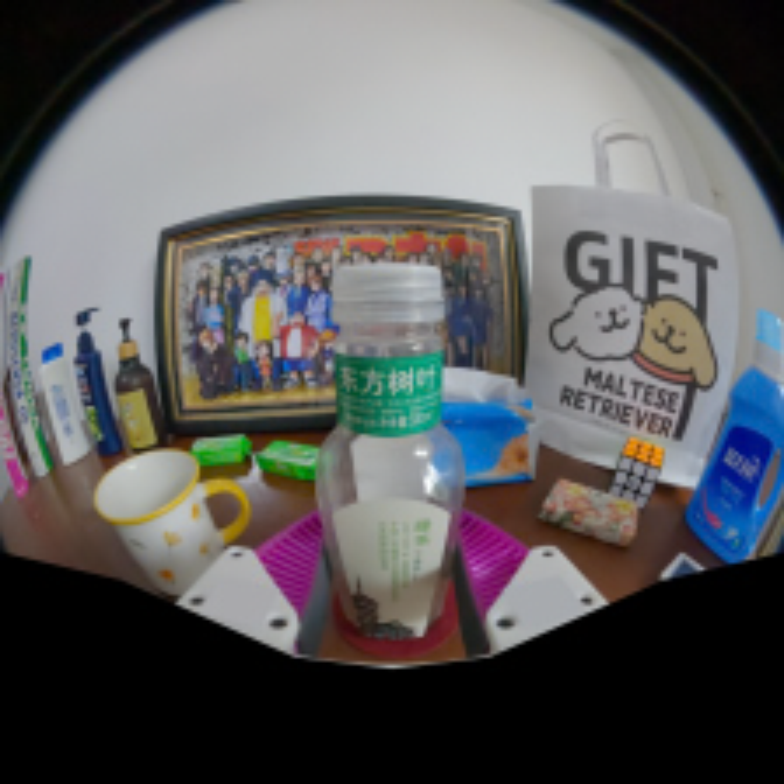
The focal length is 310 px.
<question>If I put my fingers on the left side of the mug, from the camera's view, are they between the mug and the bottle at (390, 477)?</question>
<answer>No</answer>
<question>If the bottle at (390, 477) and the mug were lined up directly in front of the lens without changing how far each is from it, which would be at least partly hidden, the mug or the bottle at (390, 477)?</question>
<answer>The mug</answer>
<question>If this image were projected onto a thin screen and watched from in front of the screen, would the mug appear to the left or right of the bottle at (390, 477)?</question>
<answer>Left</answer>
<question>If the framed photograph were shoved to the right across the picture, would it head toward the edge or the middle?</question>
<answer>The middle</answer>
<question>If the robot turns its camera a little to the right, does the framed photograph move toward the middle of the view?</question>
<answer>No</answer>
